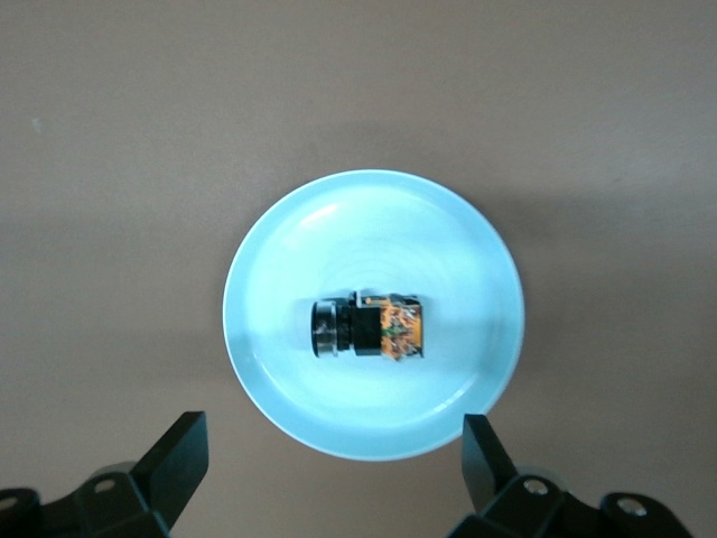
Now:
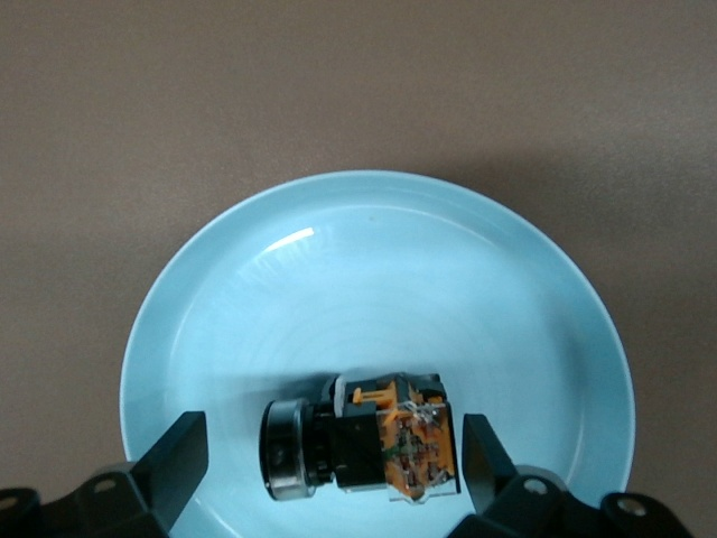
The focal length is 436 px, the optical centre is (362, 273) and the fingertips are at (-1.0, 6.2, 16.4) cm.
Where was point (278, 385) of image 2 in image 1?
[318, 295]
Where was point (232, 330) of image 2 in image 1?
[293, 258]
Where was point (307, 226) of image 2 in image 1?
[346, 200]
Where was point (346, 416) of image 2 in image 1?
[363, 307]
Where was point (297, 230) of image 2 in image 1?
[340, 202]
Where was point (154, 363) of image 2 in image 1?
[245, 276]
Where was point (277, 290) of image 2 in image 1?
[324, 237]
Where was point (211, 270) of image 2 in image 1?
[286, 221]
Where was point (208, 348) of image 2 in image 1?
[277, 268]
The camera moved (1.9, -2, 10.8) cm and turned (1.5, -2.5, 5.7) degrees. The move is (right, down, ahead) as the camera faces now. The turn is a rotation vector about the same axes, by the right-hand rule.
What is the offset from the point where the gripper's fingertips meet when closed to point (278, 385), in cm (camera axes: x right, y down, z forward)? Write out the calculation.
In image 1: (318, 295)
Lens distortion: small
With the camera's turn undone = (318, 295) rotated by (-1.5, 2.5, -5.7) degrees = (340, 310)
Disparity in y = 310 − 385 = -75 px
Pixels from centre = 310 − 273 = 37 px
Depth = (focal length × move down − pixels from centre × move ahead) ÷ disparity = (436 × (-2) − 37 × 10.8) ÷ (-75) = (-872 − 399.6) ÷ (-75) = -1271.6 ÷ (-75) = 17.0 cm
Right of the camera = (x − centre x) × depth ÷ focal length = (278 − 362) × 17.0 ÷ 436 = -3.3 cm
Down from the camera = (y − centre y) × depth ÷ focal length = (385 − 273) × 17.0 ÷ 436 = 4.4 cm
Offset = (right, down, depth) − fingertips = (-3.3, 4.4, 17.0) − (-1.0, 6.2, 16.4) = (-2.3, -1.8, 0.6) cm
If I closed now, would that point be between the fingertips? no
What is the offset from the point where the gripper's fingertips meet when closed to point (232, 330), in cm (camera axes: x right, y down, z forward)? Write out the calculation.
In image 1: (293, 258)
Lens distortion: small
With the camera's turn undone = (293, 258) rotated by (-1.5, 2.5, -5.7) degrees = (312, 275)
Disparity in x = 312 − 232 = 80 px
Pixels from centre = 312 − 362 = -50 px
Depth = (focal length × move right − pixels from centre × move ahead) ÷ disparity = (436 × 1.9 − (-50) × 10.8) ÷ 80 = (828.4 − (-540)) ÷ 80 = 1368.4 ÷ 80 = 17.1 cm
Right of the camera = (x − centre x) × depth ÷ focal length = (232 − 362) × 17.1 ÷ 436 = -5.1 cm
Down from the camera = (y − centre y) × depth ÷ focal length = (330 − 273) × 17.1 ÷ 436 = 2.2 cm
Offset = (right, down, depth) − fingertips = (-5.1, 2.2, 17.1) − (-1.0, 6.2, 16.4) = (-4.1, -4.0, 0.7) cm
If I closed now, would that point be between the fingertips? no
